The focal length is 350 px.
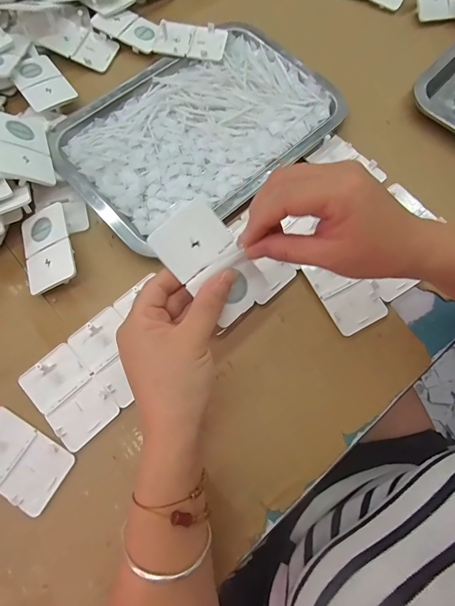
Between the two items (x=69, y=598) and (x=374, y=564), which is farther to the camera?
(x=69, y=598)

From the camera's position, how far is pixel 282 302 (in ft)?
1.131

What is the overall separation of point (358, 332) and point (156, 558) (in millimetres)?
247

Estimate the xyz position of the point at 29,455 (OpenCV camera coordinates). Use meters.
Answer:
(-0.168, 0.130, 0.295)

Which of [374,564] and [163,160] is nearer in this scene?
[374,564]

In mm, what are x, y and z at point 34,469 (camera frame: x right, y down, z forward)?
(-163, 141, 293)

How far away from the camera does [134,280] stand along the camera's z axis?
1.158 ft

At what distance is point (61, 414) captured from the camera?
305mm

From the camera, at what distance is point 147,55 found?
442 mm

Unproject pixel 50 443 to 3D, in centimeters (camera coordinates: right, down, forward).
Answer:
(-15.1, 12.0, 29.6)

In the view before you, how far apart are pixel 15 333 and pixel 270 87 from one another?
396 mm

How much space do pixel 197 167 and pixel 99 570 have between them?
38.5 centimetres

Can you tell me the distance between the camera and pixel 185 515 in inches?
8.43

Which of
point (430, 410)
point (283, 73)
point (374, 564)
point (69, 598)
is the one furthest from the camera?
point (430, 410)

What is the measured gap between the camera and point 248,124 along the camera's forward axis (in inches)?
15.96

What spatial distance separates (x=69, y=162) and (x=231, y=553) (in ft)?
1.337

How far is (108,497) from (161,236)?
0.720ft

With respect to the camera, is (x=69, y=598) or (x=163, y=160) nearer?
(x=69, y=598)

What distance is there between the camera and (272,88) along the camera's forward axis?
41.9 centimetres

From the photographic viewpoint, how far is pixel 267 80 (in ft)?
1.383

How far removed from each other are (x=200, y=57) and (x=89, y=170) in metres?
0.200

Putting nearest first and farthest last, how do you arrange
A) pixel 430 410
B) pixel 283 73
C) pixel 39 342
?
pixel 39 342, pixel 283 73, pixel 430 410

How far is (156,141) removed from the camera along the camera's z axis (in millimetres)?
396
